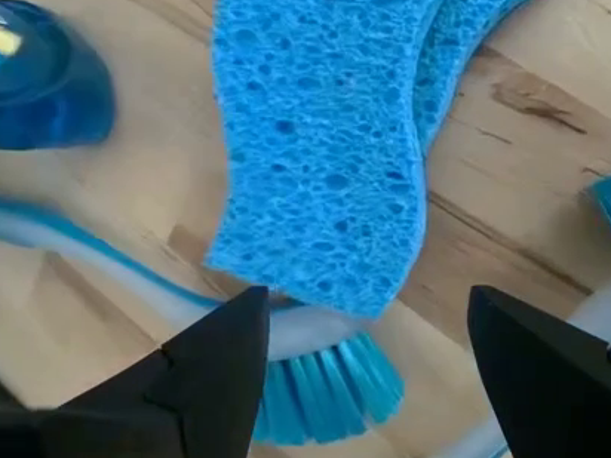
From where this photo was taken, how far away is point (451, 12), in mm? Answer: 130 millimeters
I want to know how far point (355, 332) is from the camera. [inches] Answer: 6.4 inches
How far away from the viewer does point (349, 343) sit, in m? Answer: 0.162 meters
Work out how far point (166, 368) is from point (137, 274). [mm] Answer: 148 millimeters
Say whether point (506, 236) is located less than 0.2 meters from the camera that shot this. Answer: yes
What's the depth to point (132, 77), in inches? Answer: 8.1 inches
